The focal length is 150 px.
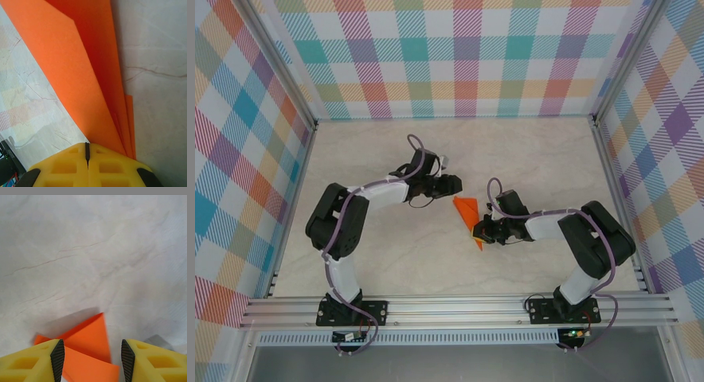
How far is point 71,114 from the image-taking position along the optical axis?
3.65 inches

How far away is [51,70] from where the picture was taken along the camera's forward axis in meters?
0.088

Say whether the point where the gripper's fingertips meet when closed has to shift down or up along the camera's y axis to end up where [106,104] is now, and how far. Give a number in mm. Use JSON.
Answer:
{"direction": "up", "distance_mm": 31}

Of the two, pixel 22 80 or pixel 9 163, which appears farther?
pixel 9 163

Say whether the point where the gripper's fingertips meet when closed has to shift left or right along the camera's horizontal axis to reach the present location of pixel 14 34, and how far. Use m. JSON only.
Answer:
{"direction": "left", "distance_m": 0.063}

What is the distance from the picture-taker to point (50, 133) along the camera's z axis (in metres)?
0.140

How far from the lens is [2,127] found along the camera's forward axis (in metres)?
0.405

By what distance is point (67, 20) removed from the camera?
61 millimetres

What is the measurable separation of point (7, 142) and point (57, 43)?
0.458 m

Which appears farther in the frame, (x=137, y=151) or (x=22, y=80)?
(x=22, y=80)

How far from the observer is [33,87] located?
0.134 metres

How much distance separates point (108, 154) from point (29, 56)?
0.093m

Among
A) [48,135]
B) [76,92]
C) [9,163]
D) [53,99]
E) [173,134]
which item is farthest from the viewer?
[9,163]

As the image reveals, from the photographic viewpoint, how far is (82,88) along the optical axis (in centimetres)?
7.3

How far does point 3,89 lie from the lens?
8.83 inches

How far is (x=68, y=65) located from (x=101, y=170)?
50 millimetres

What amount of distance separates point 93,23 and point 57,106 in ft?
0.232

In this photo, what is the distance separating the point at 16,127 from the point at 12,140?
0.376 feet

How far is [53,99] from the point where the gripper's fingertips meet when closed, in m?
0.045

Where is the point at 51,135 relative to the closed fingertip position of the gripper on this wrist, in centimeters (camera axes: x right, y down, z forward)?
(-3.7, 0.4, 4.9)

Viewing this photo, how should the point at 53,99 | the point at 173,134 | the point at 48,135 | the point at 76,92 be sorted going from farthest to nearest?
the point at 48,135 > the point at 53,99 > the point at 76,92 > the point at 173,134

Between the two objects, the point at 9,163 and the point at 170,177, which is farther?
the point at 9,163

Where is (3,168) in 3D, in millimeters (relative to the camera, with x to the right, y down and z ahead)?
(-230, 191, 376)

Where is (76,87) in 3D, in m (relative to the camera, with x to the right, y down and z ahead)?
(-0.009, -0.003, 0.077)

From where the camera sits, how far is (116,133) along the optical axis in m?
0.069

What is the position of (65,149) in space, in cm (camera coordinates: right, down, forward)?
(-1.5, 3.0, 8.0)
